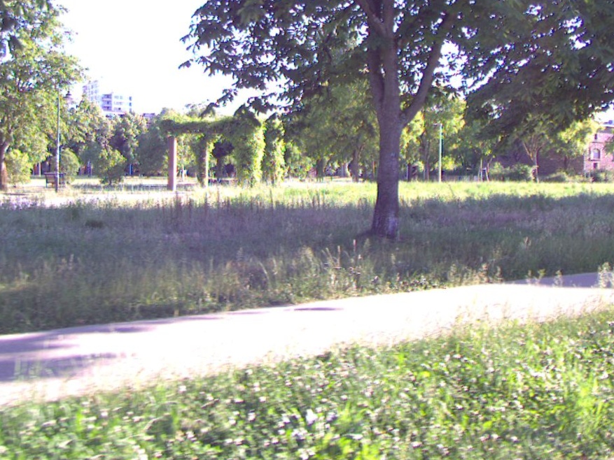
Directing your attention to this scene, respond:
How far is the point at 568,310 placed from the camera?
6350 mm

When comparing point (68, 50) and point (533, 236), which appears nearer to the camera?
point (533, 236)

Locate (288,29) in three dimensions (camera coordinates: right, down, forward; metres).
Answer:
(-0.35, -3.54, 12.48)

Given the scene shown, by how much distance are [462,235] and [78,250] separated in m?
5.69

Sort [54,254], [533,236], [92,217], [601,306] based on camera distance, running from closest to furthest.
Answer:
[601,306], [54,254], [533,236], [92,217]

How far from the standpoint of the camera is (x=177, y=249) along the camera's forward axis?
850 cm

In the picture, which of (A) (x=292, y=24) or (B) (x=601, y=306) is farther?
(A) (x=292, y=24)

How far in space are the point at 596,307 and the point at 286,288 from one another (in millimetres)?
2853

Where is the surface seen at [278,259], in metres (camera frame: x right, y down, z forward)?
(-0.35, 0.33, 8.23)

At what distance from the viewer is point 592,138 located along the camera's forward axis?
8410 cm

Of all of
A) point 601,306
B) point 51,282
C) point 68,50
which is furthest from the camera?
point 68,50

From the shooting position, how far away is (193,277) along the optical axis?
7.08 metres

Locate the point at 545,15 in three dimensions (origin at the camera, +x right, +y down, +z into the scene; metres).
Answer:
(4.08, -3.59, 12.40)

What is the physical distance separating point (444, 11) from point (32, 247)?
23.1 feet

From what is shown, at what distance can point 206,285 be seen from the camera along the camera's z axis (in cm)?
694

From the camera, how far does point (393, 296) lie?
737 cm

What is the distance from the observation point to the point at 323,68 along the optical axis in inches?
530

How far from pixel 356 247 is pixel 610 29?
27.4 ft

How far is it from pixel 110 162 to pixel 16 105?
26364mm

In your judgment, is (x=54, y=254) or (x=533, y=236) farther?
(x=533, y=236)

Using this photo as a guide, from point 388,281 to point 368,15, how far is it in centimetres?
468

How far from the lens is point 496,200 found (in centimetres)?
2029

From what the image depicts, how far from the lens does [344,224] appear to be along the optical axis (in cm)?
1222
